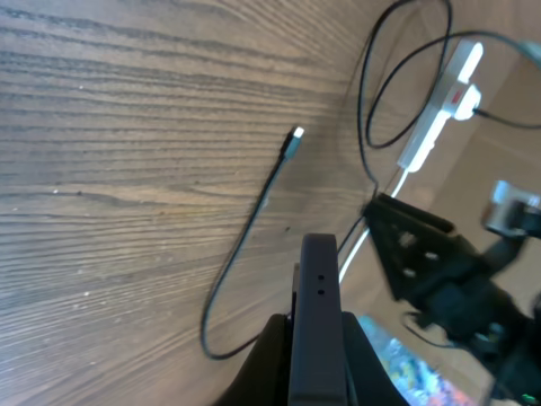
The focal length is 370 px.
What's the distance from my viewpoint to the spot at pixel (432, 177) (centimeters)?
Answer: 81.0
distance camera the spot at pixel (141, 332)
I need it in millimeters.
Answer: 330
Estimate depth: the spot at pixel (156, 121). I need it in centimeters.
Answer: 22.8
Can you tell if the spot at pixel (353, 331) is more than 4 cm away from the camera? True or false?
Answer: True.
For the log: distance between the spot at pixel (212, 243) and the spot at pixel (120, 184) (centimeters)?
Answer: 11.9
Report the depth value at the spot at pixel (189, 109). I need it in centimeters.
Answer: 24.3
